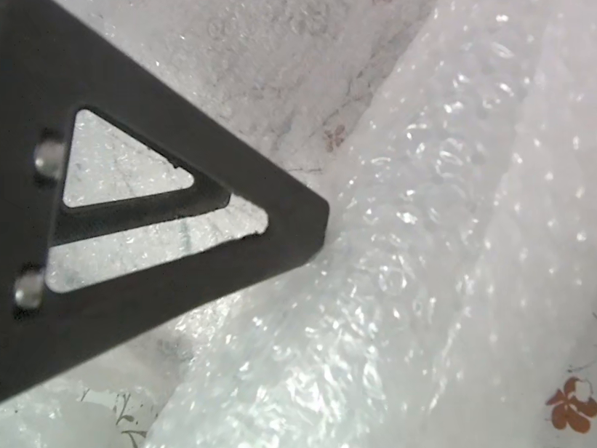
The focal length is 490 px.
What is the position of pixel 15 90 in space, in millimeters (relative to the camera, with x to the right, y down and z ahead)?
(-44, -20, 84)

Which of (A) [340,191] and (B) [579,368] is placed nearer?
(A) [340,191]

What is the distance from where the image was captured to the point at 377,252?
4.83 inches

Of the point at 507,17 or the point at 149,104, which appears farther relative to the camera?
the point at 507,17

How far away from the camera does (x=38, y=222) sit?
0.296 ft

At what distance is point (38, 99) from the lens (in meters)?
0.086

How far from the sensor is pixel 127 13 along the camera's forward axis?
14.55 inches

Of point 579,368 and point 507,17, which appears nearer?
point 507,17

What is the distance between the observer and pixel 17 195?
3.44 inches

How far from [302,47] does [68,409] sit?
0.193m

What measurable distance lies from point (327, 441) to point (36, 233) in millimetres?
74

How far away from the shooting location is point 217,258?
11.1cm

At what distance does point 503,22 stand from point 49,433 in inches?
8.37

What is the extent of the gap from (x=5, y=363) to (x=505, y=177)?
0.110 metres

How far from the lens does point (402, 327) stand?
0.384 ft

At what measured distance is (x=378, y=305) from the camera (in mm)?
120

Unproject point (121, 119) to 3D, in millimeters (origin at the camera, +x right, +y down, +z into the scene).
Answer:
(-31, -18, 94)

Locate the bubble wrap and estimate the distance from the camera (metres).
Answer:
(505,141), 0.119 metres
